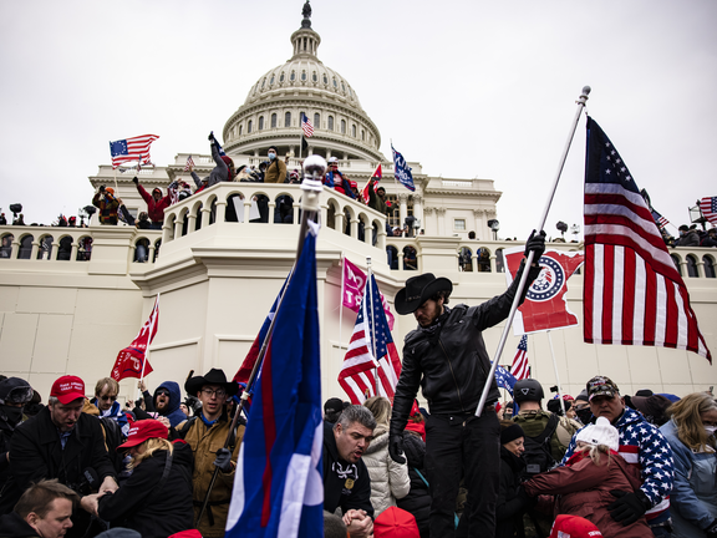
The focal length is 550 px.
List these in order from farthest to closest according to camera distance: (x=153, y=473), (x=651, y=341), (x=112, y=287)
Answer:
(x=112, y=287)
(x=651, y=341)
(x=153, y=473)

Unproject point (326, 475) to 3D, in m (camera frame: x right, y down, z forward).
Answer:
(-0.22, 1.42, 3.76)

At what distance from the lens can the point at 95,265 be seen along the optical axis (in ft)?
41.8

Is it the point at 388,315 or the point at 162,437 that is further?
the point at 388,315

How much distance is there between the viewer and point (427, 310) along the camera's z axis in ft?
13.0

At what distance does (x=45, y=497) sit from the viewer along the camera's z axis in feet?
10.1

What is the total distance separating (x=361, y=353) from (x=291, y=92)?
2614 inches

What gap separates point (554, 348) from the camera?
1319 cm

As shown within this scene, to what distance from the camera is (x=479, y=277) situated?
13517 mm

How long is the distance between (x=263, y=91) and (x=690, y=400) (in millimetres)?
73500

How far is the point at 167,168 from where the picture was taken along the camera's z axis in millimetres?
52025

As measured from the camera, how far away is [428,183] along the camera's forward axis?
5780cm

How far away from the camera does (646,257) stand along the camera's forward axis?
14.5ft

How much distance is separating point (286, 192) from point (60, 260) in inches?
237

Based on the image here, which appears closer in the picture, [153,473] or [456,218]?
[153,473]

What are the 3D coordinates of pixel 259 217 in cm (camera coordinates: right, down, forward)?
(-206, -108, 1128)

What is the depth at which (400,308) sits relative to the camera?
4.12 metres

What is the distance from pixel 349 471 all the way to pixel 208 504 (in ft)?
3.44

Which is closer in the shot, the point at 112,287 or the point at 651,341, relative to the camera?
the point at 651,341

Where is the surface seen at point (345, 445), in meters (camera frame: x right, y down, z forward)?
(-0.09, 1.22, 3.77)

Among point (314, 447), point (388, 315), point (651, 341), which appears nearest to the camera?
point (314, 447)

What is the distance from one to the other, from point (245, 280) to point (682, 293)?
7564mm

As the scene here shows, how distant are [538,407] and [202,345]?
6.63 metres
